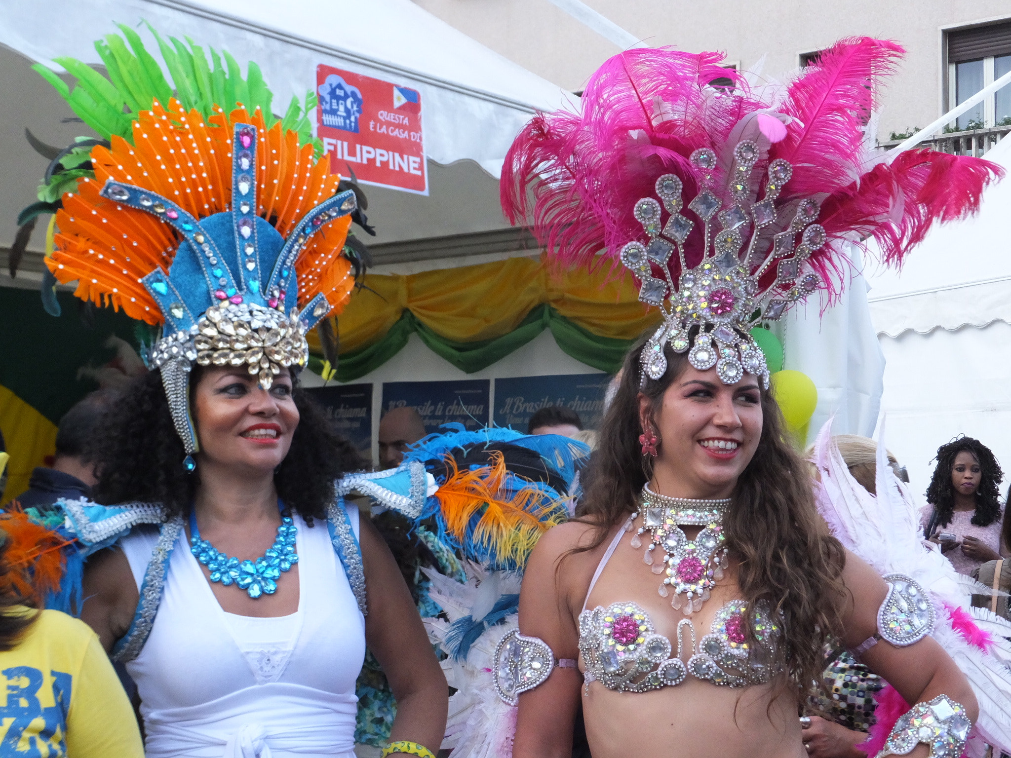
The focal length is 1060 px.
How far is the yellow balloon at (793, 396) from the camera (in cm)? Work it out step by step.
Endpoints: (780, 370), (807, 423)
Actual size ≈ 21.2 cm
Apparent size = sqrt((807 - 780)^2 + (423 - 370)^2) = 59 px
Depth = focal length * actual size / apparent size = 1060 * 21.2 / 59 = 380.9 cm
